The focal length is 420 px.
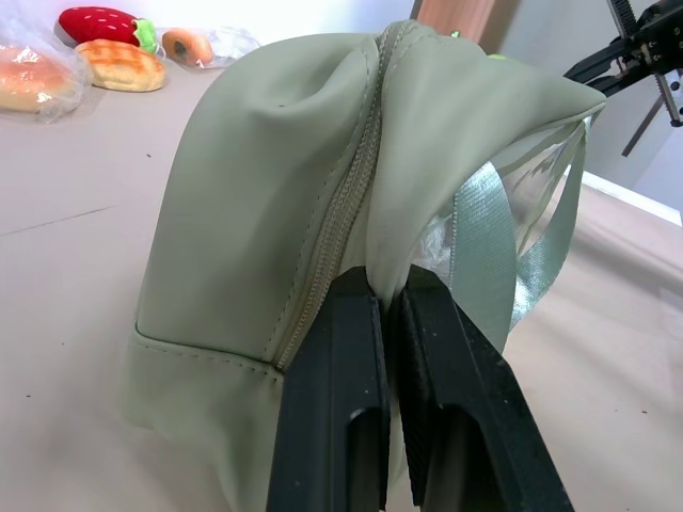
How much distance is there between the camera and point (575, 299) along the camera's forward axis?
34.9 cm

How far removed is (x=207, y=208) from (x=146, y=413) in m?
0.076

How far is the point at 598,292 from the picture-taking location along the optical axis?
370 mm

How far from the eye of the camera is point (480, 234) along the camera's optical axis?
0.110 metres

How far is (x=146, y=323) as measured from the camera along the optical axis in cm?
11.6

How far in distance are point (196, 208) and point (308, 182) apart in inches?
1.18

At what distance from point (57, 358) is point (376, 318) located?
0.571 ft

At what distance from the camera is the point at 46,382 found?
0.564 ft

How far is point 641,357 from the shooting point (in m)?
0.303

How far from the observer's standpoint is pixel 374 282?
87 millimetres

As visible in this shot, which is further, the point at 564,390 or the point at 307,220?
the point at 564,390

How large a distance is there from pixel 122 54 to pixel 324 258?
473mm

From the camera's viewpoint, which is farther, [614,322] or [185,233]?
[614,322]

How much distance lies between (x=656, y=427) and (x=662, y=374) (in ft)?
0.205

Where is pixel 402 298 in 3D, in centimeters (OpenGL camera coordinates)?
(1.1, -0.8, -8.0)

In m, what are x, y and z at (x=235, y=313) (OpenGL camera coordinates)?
(-0.029, -0.015, -0.111)

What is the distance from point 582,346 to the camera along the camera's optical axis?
295 mm

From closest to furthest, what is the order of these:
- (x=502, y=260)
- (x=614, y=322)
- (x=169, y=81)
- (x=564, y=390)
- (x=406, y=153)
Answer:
(x=406, y=153) < (x=502, y=260) < (x=564, y=390) < (x=614, y=322) < (x=169, y=81)

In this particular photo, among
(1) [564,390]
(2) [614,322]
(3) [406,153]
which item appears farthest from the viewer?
(2) [614,322]

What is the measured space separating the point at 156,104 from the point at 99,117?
3.07 inches

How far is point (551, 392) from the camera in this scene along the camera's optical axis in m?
0.248

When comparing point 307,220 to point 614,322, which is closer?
point 307,220

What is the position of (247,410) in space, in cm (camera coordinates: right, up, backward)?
(-2.7, -4.3, -11.7)
